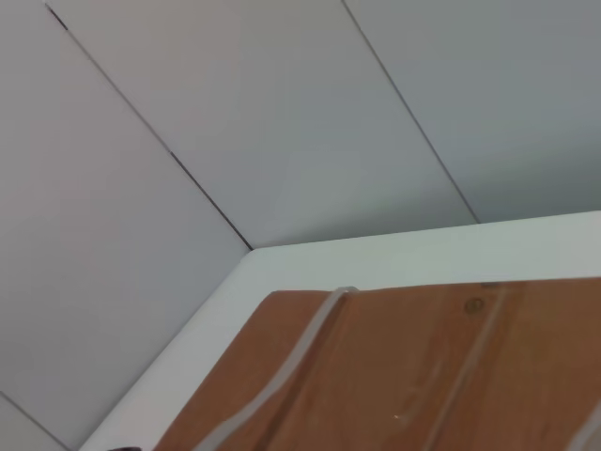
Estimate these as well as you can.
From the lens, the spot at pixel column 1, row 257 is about 27.4 inches away.
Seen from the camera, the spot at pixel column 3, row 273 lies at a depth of 27.4 inches.
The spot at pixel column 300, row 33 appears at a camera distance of 24.7 inches.
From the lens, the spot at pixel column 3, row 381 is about 27.7 inches away.
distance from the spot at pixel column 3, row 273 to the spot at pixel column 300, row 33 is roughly 18.0 inches
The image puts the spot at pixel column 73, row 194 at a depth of 29.5 inches.
